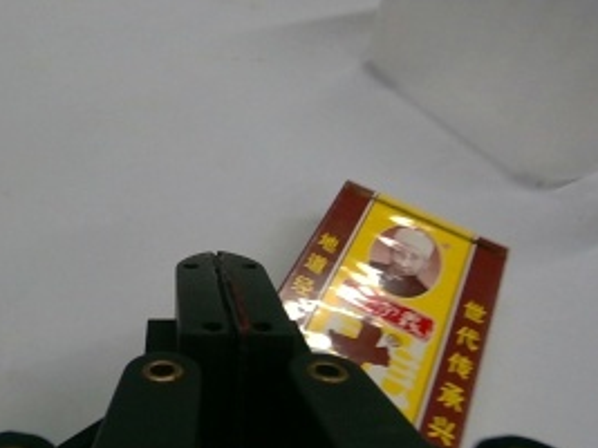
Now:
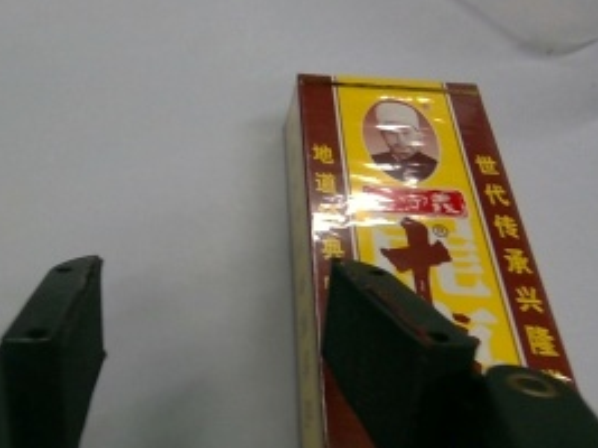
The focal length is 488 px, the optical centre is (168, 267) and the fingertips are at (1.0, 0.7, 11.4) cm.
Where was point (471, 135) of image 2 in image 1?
[475, 284]
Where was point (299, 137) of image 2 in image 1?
[317, 224]
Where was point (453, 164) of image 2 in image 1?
[442, 297]
